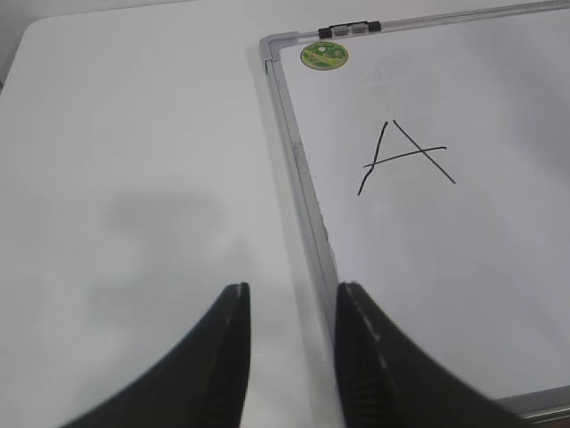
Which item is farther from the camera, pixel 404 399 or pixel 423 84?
pixel 423 84

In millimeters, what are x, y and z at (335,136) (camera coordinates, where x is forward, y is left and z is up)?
(436, -50, 77)

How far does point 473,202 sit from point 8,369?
38.4cm

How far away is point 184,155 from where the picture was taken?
0.436 metres

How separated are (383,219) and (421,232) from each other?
0.033 meters

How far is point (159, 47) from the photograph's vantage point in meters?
0.546

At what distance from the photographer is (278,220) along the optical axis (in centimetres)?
38.4

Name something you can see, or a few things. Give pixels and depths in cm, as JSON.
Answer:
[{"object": "table", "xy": [131, 178], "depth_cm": 42.0}]

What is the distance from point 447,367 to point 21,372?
0.297m

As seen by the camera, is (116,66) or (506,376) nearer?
(506,376)

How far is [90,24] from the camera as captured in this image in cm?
58.6

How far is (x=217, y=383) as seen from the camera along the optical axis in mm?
75

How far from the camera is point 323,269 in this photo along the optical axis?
352mm

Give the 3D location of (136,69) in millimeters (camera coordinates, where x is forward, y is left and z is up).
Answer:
(522, 177, 172)

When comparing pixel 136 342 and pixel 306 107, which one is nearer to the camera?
pixel 136 342

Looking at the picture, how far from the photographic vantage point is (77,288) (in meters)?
0.354

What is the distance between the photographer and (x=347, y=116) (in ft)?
1.482

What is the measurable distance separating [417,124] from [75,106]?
14.51 inches
